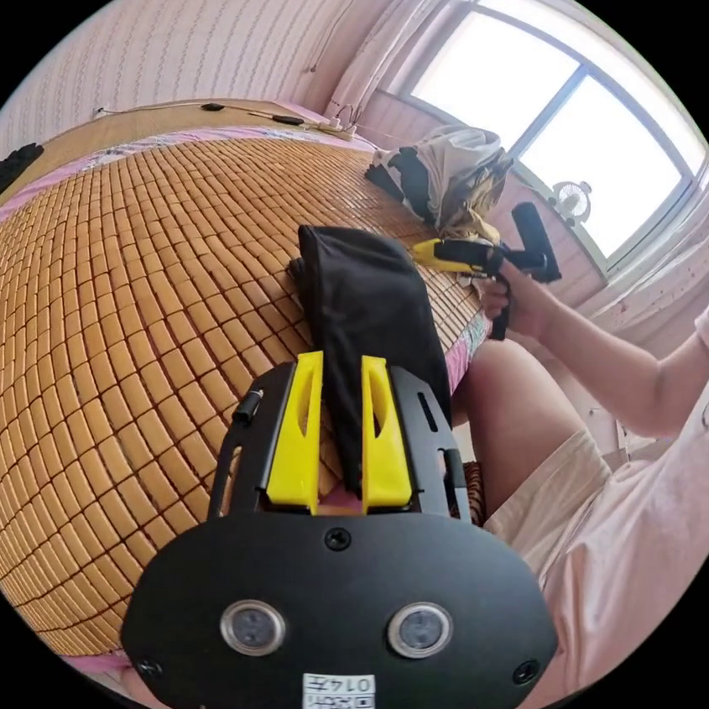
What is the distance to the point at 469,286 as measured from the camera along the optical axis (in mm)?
515

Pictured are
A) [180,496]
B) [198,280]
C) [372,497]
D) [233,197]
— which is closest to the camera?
[372,497]

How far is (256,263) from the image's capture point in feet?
0.936

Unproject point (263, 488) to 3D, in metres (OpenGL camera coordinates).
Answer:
(-0.027, -0.039, -0.059)

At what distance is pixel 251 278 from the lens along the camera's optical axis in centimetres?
26.8

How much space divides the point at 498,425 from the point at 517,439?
3.9 cm

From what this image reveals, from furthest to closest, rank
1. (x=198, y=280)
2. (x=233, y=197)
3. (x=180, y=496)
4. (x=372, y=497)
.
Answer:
(x=233, y=197) → (x=198, y=280) → (x=180, y=496) → (x=372, y=497)

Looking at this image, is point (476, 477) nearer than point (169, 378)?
No

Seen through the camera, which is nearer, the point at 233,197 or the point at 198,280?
the point at 198,280

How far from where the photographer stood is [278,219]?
35.3 centimetres

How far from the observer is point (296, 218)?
373 millimetres

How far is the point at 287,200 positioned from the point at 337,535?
1.645 ft

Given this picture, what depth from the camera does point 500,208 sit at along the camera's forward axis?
1196mm

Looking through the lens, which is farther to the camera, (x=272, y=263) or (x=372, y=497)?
(x=272, y=263)

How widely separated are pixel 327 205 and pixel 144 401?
18.37 inches

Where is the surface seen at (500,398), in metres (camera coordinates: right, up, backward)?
(0.234, -0.069, -0.334)

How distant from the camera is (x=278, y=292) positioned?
0.278m

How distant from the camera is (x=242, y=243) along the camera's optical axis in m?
0.296

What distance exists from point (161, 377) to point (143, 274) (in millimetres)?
143

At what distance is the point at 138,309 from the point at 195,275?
8.0cm

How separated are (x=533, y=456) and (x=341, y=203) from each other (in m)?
0.580

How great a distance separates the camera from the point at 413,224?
55.6cm

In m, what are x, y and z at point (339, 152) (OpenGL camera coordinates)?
(-0.051, 0.759, -0.694)
